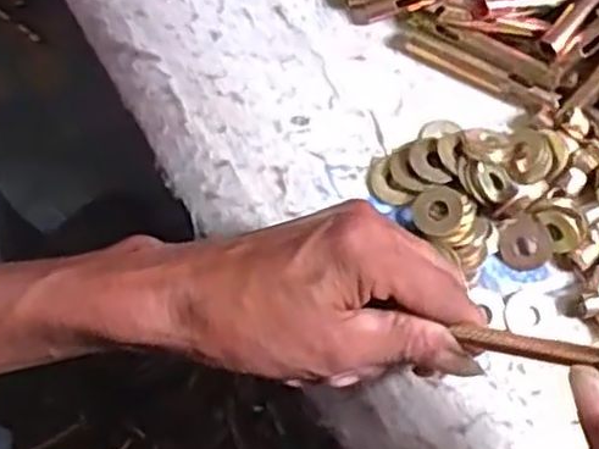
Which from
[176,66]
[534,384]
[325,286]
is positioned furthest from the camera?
[176,66]

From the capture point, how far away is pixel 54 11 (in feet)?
3.21

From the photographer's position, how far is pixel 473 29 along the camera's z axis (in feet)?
1.40

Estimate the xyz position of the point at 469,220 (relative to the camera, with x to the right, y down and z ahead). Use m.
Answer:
(0.081, -0.002, 0.404)

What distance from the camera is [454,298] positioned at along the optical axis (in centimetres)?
35.0

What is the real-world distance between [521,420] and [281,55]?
0.21 m

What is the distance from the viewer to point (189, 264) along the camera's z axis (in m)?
0.35

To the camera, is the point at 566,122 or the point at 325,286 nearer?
the point at 325,286

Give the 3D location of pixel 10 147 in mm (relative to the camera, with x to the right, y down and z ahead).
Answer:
(-301, -83, 926)

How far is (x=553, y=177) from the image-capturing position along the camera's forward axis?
412 mm

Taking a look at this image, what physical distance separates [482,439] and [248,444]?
40.0cm

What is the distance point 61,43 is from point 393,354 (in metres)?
0.75

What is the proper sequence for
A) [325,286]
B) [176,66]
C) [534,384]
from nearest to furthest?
[325,286] < [534,384] < [176,66]

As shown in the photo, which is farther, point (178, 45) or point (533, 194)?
point (178, 45)

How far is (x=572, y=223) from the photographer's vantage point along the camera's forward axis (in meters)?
0.40

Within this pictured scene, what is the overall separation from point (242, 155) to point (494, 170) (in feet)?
0.41

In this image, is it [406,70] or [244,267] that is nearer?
[244,267]

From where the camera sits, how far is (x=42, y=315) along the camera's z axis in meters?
0.34

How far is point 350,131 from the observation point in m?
0.43

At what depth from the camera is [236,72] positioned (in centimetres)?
43.1

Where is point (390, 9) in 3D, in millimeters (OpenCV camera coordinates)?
(48, -112, 436)

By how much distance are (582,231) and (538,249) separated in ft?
0.07

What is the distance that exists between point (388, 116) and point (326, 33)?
5.7cm
